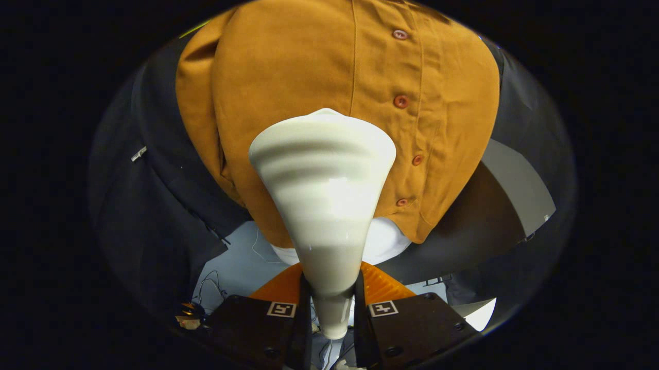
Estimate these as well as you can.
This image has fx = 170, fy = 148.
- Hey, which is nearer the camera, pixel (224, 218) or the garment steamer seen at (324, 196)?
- Pretty sure it's the garment steamer seen at (324, 196).
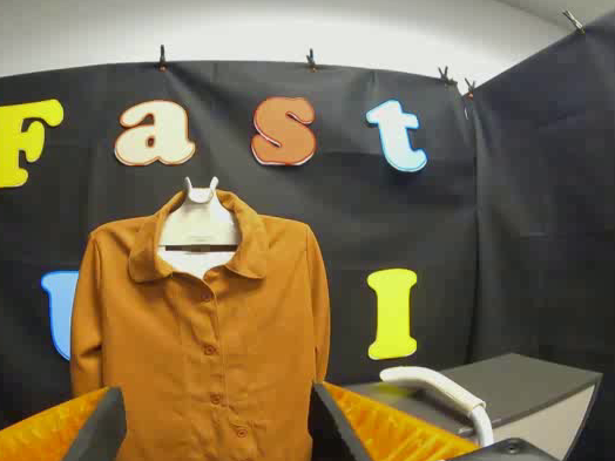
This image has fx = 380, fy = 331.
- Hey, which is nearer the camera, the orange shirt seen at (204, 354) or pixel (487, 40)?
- Pretty sure it's the orange shirt seen at (204, 354).
